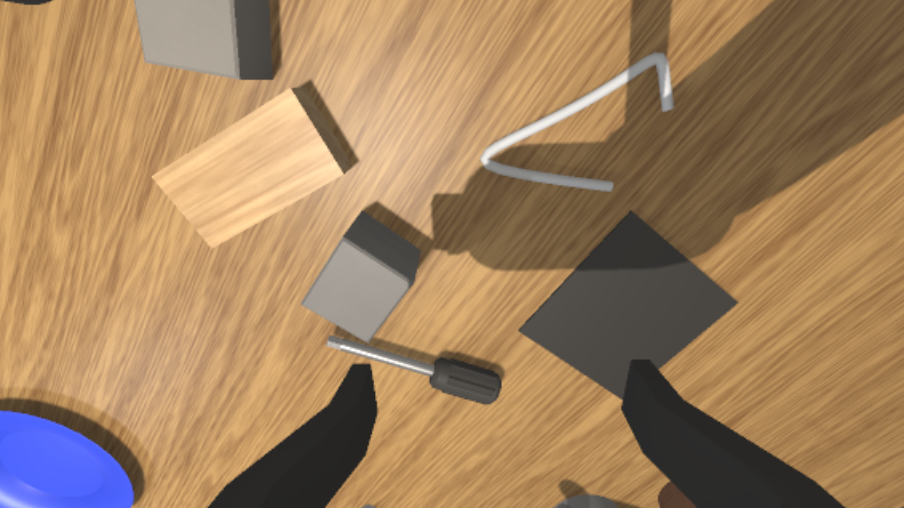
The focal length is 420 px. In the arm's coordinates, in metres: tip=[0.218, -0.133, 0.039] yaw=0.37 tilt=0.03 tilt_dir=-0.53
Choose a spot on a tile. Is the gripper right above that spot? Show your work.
Tile: pixel (626, 305)
Spot straight below the gripper: (480, 251)
Error right in the image ~ 0.100 m
Error up in the image ~ -0.041 m
Image right, in the arm's axes = (cos(yaw), sin(yaw)) = (cos(0.37), sin(0.37)) = (0.932, 0.362)
Image up, in the arm's axes = (-sin(yaw), cos(yaw)) = (-0.362, 0.932)
Move = error right * image right + error up * image up = 0.100 * (0.932, 0.362) + (-0.041) * (-0.362, 0.932) = (0.108, -0.002) m
Target = tip + move = (0.218, -0.133) + (0.108, -0.002) = (0.326, -0.135) m
Distance to move = sqrt(0.108**2 + (-0.002)**2) = 0.108 m
Lined up (within 0.02 m)? 0.108 >= 0.02, so no
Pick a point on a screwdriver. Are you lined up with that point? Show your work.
Screwdriver: pixel (441, 373)
Spot straight below the gripper: (480, 251)
Error right in the image ~ -0.028 m
Error up in the image ~ -0.080 m
Image right, in the arm's axes = (cos(yaw), sin(yaw)) = (cos(0.37), sin(0.37)) = (0.932, 0.362)
Image up, in the arm's axes = (-sin(yaw), cos(yaw)) = (-0.362, 0.932)
Move = error right * image right + error up * image up = -0.028 * (0.932, 0.362) + (-0.080) * (-0.362, 0.932) = (0.003, -0.085) m
Target = tip + move = (0.218, -0.133) + (0.003, -0.085) = (0.221, -0.218) m
Distance to move = sqrt(0.003**2 + (-0.085)**2) = 0.085 m
Lined up (within 0.02 m)? 0.085 >= 0.02, so no
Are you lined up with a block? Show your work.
Block: pixel (364, 278)
Spot straight below the gripper: (480, 251)
Error right in the image ~ -0.063 m
Error up in the image ~ 0.006 m (measured in the arm's xy plane; from this camera angle, the point appears below the landing spot)
Image right, in the arm's axes = (cos(yaw), sin(yaw)) = (cos(0.37), sin(0.37)) = (0.932, 0.362)
Image up, in the arm's axes = (-sin(yaw), cos(yaw)) = (-0.362, 0.932)
Move = error right * image right + error up * image up = -0.063 * (0.932, 0.362) + 0.006 * (-0.362, 0.932) = (-0.061, -0.017) m
Target = tip + move = (0.218, -0.133) + (-0.061, -0.017) = (0.157, -0.150) m
Distance to move = sqrt((-0.061)**2 + (-0.017)**2) = 0.063 m
Lined up (within 0.02 m)? 0.063 >= 0.02, so no
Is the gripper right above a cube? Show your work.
Cube: pixel (200, 15)
Spot straight below the gripper: (480, 251)
Error right in the image ~ -0.118 m
Error up in the image ~ 0.123 m
Image right, in the arm's axes = (cos(yaw), sin(yaw)) = (cos(0.37), sin(0.37)) = (0.932, 0.362)
Image up, in the arm's axes = (-sin(yaw), cos(yaw)) = (-0.362, 0.932)
Move = error right * image right + error up * image up = -0.118 * (0.932, 0.362) + 0.123 * (-0.362, 0.932) = (-0.155, 0.072) m
Target = tip + move = (0.218, -0.133) + (-0.155, 0.072) = (0.063, -0.061) m
Distance to move = sqrt((-0.155)**2 + 0.072**2) = 0.171 m
Lined up (within 0.02 m)? 0.171 >= 0.02, so no
